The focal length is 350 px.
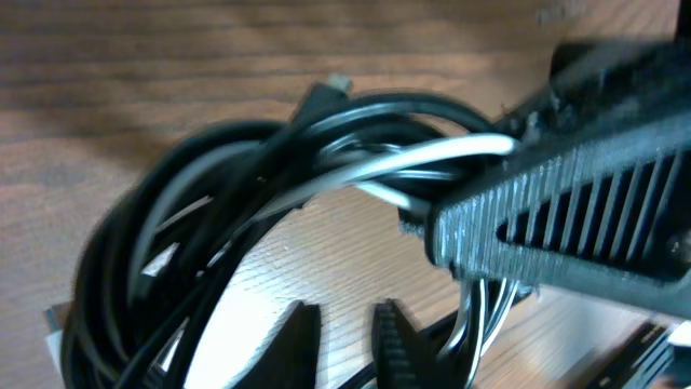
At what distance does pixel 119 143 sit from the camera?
17.7cm

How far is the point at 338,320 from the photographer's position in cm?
24.8

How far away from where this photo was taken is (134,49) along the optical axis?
0.18 m

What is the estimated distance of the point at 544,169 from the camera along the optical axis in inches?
2.74

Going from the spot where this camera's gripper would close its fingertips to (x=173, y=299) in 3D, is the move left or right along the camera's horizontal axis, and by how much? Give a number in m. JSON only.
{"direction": "left", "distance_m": 0.037}

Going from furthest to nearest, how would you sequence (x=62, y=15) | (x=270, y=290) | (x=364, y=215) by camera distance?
(x=364, y=215) → (x=270, y=290) → (x=62, y=15)

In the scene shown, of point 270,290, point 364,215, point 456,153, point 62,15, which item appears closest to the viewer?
point 456,153

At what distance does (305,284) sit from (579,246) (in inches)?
7.12

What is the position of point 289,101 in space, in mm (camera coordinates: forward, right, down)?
(218, -36, -58)

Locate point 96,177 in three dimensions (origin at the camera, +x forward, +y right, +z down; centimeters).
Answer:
(17.4, -12.6, -0.9)

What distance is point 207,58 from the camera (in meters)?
0.19

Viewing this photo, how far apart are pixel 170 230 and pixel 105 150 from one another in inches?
5.31

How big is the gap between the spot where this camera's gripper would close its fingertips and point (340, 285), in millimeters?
155

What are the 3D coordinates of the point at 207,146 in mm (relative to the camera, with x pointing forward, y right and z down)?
(67, -27, -9)

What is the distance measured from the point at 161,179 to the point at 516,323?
1.222 feet

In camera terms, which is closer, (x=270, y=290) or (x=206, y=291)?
(x=206, y=291)

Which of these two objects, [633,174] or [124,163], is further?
[124,163]

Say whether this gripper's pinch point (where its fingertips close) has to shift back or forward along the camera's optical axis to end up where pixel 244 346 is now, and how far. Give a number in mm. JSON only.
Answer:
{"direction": "forward", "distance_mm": 122}

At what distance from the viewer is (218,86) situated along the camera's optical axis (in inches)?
7.76

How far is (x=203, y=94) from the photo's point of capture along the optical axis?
0.636 ft

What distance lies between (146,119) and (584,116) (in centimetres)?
19.1

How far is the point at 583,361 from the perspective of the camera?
0.42 m

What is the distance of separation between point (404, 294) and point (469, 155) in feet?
0.72

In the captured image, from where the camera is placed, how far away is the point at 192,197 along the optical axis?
69 millimetres

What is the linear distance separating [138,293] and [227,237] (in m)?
0.02

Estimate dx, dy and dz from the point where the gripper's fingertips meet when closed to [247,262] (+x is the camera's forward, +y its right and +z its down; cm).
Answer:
(11.9, -6.1, 0.7)

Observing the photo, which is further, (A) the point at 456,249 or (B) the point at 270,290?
(B) the point at 270,290
